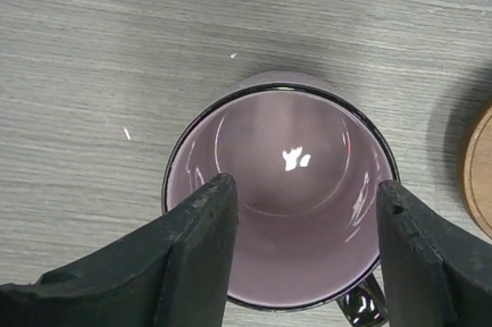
### How far forward of the tool tip is the mauve mug, along the tool axis? Roughly is fine. Tell me briefly.
About 7 centimetres along the axis.

### Is the target, the mauve mug, left or right of where the fingers are? Tell me briefly.
From what I can see, left.

